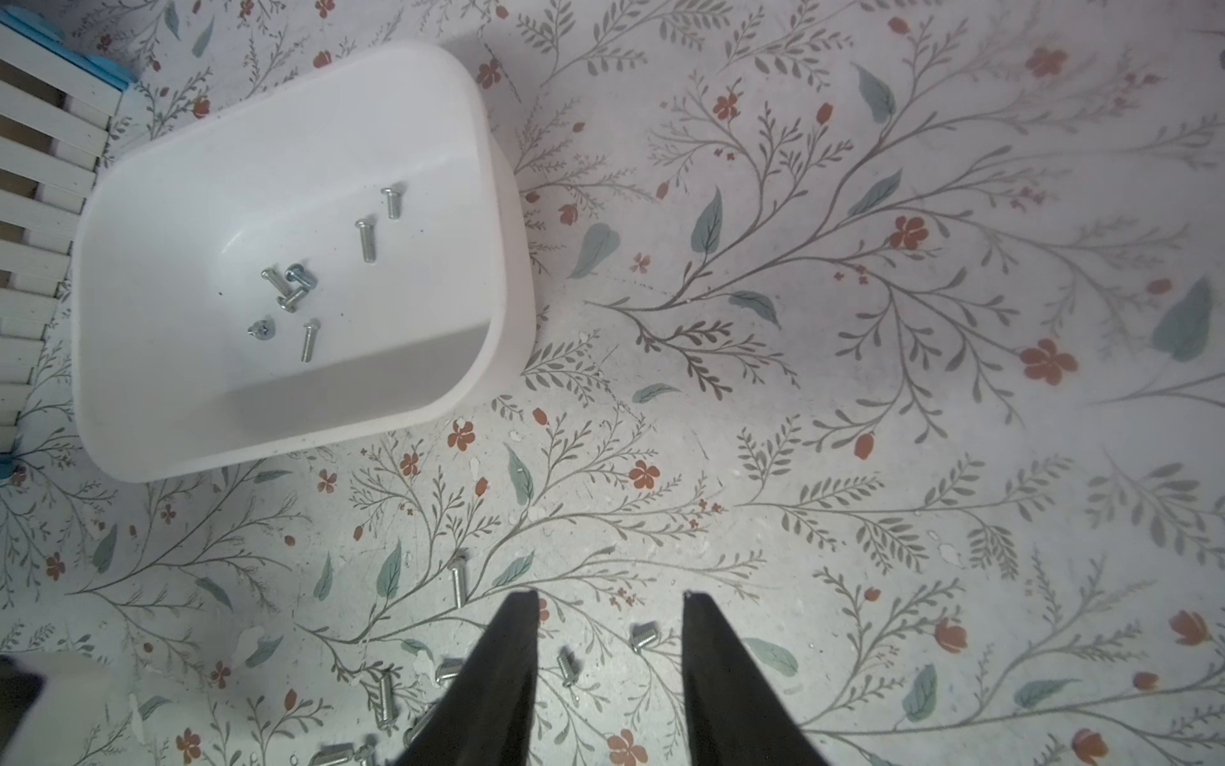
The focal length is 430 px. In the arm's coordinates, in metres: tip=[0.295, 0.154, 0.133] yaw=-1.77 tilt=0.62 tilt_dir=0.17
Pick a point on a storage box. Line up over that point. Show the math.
Storage box: at (514, 265)
Where the gripper would land: (670, 513)
Error right in the picture: about -0.061 m
Error up in the picture: about 0.105 m
Picture right, in the arm's axes = (cos(yaw), sin(yaw)) = (cos(-1.77), sin(-1.77)) = (-0.198, -0.980)
Picture up, in the arm's axes = (-sin(yaw), cos(yaw)) = (0.980, -0.198)
Move = error right * picture right + error up * picture up = -0.061 * (-0.198, -0.980) + 0.105 * (0.980, -0.198) = (0.115, 0.039) m
New position = tip + move = (0.295, 0.154) + (0.115, 0.039) = (0.410, 0.193) m
Distance to move = sqrt(0.115^2 + 0.039^2) = 0.121 m
Lined up already (within 0.02 m)? 0.121 >= 0.02, so no
